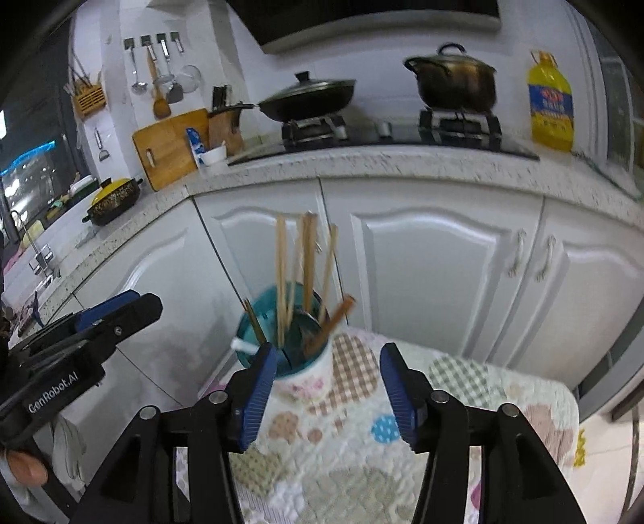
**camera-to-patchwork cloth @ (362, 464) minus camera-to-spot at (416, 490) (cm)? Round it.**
4 cm

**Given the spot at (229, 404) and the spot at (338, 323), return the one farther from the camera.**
The spot at (338, 323)

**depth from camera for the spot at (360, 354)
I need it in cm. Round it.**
38 cm

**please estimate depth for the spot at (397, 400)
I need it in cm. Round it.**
9 cm

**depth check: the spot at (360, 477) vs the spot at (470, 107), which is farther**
The spot at (470, 107)

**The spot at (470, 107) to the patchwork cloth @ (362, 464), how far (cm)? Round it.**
72 cm

